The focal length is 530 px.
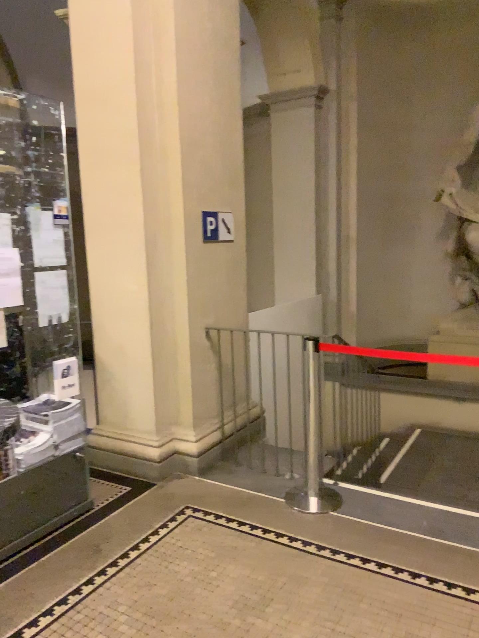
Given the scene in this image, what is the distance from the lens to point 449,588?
240cm

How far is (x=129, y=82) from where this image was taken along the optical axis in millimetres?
3354

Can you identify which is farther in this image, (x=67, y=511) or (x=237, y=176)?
(x=237, y=176)

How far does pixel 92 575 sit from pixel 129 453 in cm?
122

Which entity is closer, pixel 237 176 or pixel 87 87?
pixel 87 87

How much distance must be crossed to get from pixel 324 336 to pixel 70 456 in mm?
1712

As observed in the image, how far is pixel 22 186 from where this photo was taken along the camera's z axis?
2.76 meters

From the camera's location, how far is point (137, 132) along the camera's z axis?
3.39 meters

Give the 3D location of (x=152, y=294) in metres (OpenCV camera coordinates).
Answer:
(-0.58, -0.12, 3.53)

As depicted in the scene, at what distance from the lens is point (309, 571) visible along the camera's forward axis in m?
2.55

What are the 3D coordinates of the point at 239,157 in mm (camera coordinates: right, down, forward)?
(8, -1220, 4160)

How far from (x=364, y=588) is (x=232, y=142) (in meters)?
3.10

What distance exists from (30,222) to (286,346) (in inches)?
66.9

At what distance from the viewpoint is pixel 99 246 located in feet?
12.0

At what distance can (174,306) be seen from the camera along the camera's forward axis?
3561mm

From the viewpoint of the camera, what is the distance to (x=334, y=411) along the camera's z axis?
356 centimetres

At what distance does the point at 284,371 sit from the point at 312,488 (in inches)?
29.2

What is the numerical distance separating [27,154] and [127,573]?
2.18m

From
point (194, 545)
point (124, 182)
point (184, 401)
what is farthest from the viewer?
point (184, 401)

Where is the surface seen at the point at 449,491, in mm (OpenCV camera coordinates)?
(1713, 1457, 4301)

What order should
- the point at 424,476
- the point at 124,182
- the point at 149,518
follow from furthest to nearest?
1. the point at 424,476
2. the point at 124,182
3. the point at 149,518

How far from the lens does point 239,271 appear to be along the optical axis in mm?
4203
